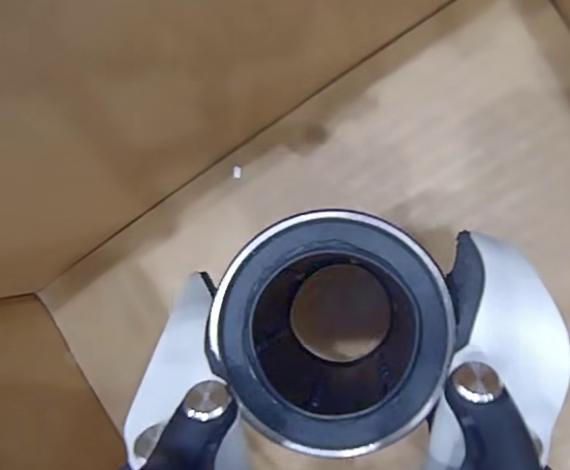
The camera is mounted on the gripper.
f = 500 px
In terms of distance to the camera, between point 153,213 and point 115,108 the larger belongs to point 153,213.
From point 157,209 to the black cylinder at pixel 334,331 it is 3.1in.
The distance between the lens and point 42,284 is 7.9in.
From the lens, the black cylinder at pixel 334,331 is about 6.8in away.
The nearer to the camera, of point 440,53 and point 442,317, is point 442,317.
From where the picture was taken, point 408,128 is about 6.5in away.
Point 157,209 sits 7.5in from the camera.
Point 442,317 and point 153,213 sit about 4.9in from each other.
